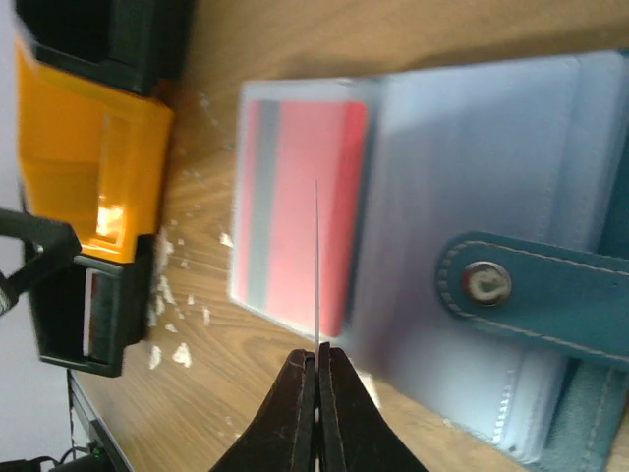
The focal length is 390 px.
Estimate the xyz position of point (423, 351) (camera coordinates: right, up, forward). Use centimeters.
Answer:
(3.1, -3.3, 11.0)

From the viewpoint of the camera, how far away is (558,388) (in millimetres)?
87

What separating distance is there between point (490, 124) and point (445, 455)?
0.10m

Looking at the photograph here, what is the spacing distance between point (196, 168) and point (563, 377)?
22.5 cm

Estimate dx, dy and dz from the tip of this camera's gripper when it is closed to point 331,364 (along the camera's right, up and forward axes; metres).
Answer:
(0.003, 0.006, -0.014)

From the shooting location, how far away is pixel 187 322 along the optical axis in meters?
0.28

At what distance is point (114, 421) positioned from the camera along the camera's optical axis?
47.6 cm

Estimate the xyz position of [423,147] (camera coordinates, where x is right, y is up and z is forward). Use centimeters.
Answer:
(3.0, 2.5, 10.7)

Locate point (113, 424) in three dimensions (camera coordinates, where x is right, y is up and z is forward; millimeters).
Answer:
(-257, -236, 482)

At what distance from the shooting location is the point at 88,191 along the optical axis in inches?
13.09

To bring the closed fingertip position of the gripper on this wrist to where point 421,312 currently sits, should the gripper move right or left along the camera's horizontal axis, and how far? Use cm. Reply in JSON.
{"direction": "right", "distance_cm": 2.9}

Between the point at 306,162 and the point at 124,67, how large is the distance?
0.15 meters

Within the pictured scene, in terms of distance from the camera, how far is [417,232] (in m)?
0.11

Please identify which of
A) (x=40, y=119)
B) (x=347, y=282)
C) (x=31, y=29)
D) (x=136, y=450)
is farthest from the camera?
(x=136, y=450)

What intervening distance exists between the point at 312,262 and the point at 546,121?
0.278 feet

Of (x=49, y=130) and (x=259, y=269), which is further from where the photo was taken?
(x=49, y=130)

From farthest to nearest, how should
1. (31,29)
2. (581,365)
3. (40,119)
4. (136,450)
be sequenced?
(136,450)
(40,119)
(31,29)
(581,365)

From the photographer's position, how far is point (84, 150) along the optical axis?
372mm

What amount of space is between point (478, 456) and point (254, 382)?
0.420 feet

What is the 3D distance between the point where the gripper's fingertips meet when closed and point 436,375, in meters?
0.04

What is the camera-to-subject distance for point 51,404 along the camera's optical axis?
707mm

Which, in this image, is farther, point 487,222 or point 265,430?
point 487,222

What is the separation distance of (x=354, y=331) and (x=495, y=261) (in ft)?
0.21

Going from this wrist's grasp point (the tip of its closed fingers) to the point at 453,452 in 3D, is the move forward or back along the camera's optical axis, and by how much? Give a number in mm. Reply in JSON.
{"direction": "forward", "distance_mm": 25}

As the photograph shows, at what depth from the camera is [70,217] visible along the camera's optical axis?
0.29m

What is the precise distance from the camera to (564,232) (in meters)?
0.08

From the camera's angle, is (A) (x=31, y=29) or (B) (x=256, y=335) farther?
(A) (x=31, y=29)
